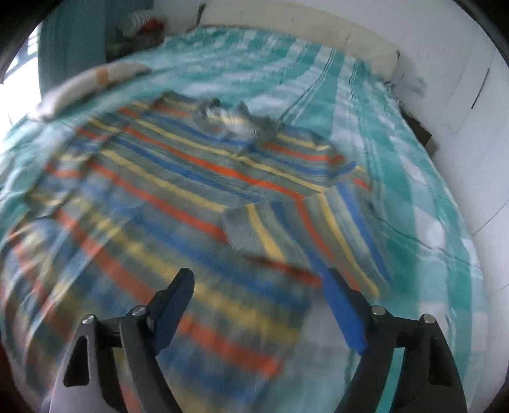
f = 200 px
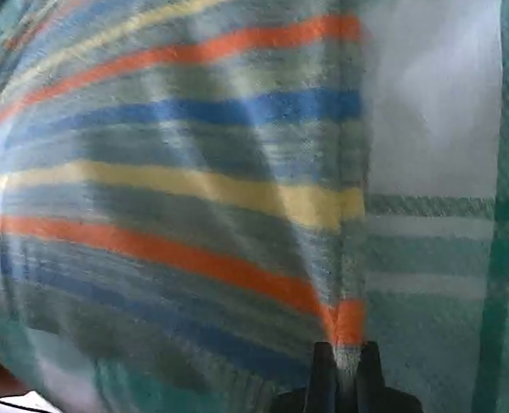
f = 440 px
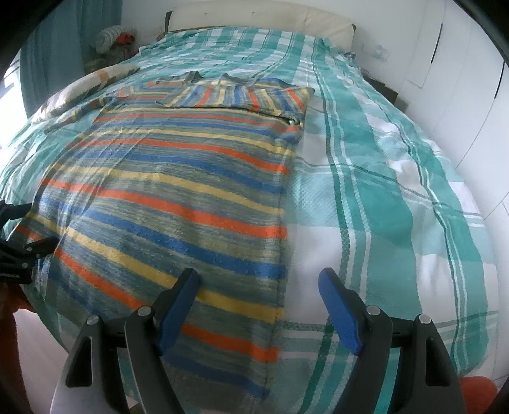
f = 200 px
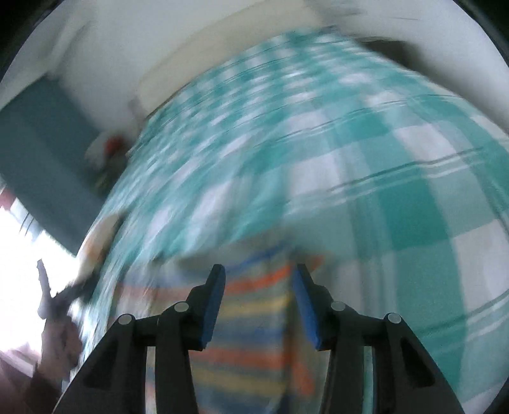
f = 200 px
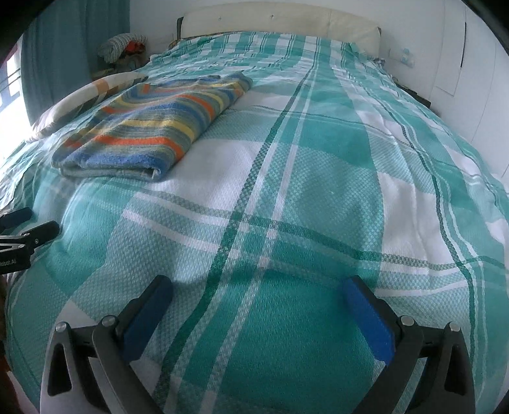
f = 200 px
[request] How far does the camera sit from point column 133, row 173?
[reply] Around 138 mm.
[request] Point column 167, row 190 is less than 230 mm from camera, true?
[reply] Yes.
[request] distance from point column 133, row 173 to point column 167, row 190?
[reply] Around 39 mm.
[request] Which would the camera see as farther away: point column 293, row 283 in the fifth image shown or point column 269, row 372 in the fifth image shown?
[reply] Point column 293, row 283 in the fifth image shown.
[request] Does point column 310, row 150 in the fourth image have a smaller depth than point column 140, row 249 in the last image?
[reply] No.
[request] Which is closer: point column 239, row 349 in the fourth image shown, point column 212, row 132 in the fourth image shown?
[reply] Point column 239, row 349 in the fourth image shown.
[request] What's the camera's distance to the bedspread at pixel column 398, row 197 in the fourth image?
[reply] Around 168 mm.
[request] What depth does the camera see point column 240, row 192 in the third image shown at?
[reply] Around 162 mm.
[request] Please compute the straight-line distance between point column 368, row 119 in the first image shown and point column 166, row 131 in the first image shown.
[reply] Around 587 mm.
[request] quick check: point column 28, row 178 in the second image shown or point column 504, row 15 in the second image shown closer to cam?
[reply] Point column 504, row 15 in the second image shown.
